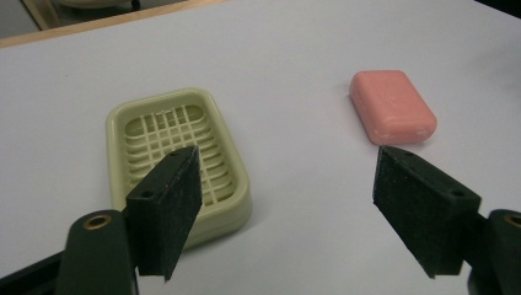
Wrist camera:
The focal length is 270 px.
Q: Quick one: depth of the pink soap bar seen at (397, 116)? A rough figure will do.
A: 22 centimetres
Q: How much is the width of the pink soap bar seen at (397, 116)? A rough figure will do.
A: 5 centimetres
